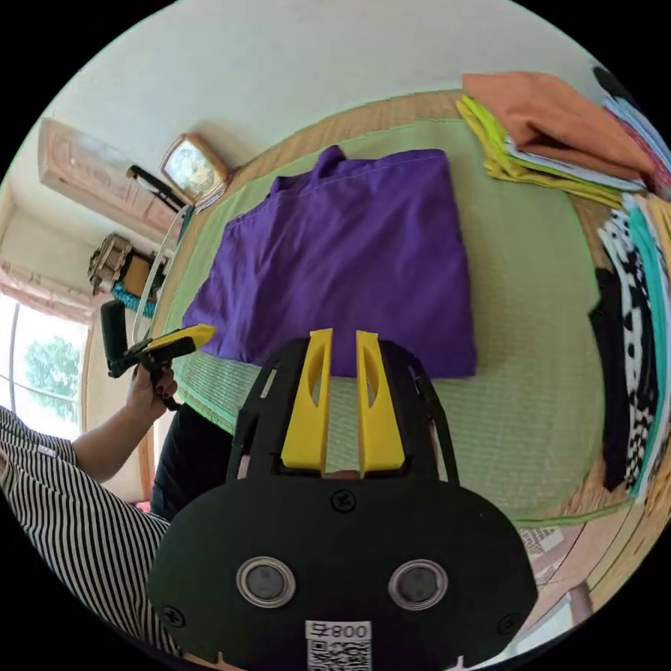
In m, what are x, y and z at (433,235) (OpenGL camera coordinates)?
(0.107, 0.111, -0.200)

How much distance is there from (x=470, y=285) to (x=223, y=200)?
2.843ft

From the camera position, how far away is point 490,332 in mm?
167

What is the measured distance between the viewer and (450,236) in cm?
19.1

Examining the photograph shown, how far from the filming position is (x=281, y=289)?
300mm

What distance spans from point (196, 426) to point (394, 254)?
0.478 metres

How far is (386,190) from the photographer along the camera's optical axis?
0.261m

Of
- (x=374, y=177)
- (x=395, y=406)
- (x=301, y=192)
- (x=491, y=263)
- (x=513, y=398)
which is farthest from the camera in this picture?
(x=301, y=192)

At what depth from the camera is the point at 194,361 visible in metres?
0.429

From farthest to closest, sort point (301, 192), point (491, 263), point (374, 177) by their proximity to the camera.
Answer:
1. point (301, 192)
2. point (374, 177)
3. point (491, 263)

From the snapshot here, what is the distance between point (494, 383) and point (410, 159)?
1.062 ft

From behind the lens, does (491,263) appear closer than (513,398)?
No

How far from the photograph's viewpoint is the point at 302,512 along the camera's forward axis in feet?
0.134

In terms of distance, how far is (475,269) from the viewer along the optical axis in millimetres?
187

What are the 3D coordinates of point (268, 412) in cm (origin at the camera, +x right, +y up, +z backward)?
(-2.5, -2.8, -7.2)

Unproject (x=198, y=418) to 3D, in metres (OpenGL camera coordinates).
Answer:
(-0.292, -0.173, -0.371)

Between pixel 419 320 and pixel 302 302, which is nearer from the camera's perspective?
pixel 419 320

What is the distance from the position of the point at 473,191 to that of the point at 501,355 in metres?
0.217

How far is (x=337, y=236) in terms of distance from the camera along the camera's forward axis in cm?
27.6

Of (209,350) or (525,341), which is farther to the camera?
(209,350)

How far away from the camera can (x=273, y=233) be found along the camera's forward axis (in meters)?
0.343

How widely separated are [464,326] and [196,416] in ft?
1.628

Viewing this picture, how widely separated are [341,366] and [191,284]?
24.17 inches
